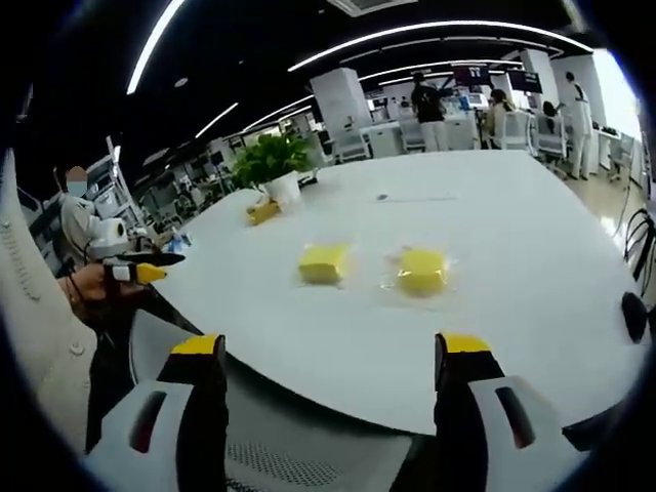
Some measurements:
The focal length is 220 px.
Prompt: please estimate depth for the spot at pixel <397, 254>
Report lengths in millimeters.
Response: It's roughly 424mm from the lens.

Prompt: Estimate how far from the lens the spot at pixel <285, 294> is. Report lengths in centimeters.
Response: About 43.1cm.

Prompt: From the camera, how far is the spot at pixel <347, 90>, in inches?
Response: That's 174.4in.

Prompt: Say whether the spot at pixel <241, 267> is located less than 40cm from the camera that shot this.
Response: no

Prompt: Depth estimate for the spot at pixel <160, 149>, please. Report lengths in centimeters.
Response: Looks like 417.6cm.

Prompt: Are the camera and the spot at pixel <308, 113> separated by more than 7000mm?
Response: no

